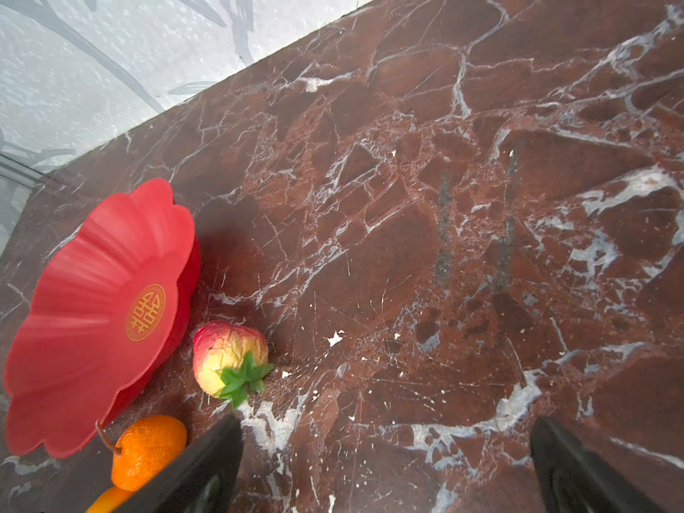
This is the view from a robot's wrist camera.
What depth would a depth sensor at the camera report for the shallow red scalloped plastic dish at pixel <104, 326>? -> 0.344 m
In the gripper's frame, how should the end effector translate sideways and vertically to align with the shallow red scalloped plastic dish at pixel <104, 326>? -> left by 0.324 m; down by 0.130 m
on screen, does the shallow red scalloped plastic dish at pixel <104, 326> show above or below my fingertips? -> above
